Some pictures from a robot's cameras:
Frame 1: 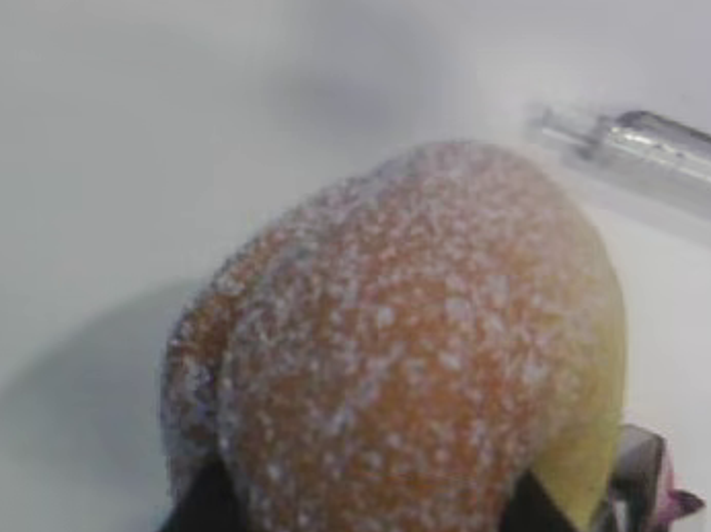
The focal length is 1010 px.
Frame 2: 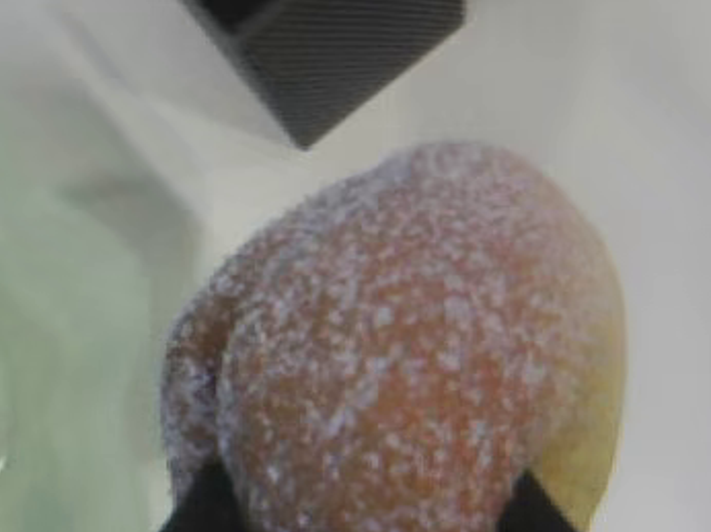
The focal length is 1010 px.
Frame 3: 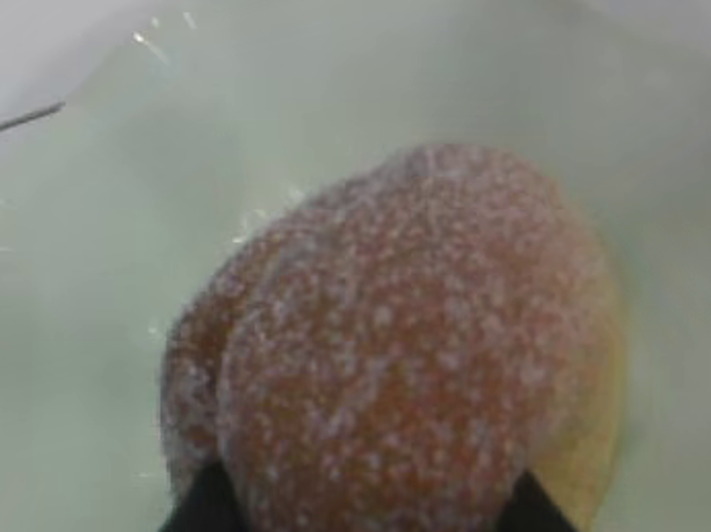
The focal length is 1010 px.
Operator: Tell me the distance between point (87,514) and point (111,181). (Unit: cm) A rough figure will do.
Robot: ~8 centimeters
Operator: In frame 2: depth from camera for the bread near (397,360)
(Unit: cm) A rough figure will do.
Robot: ~10 centimeters
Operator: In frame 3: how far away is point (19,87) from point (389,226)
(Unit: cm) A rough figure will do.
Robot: ~22 centimeters
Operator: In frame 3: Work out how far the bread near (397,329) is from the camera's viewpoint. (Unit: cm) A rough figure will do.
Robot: ~10 centimeters
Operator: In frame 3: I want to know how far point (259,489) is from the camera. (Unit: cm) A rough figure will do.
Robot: ~10 centimeters
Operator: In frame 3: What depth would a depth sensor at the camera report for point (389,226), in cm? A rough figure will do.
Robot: ~11 centimeters
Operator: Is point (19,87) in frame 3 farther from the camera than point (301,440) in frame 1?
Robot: yes
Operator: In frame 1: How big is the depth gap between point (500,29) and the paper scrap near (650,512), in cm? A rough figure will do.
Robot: ~4 centimeters
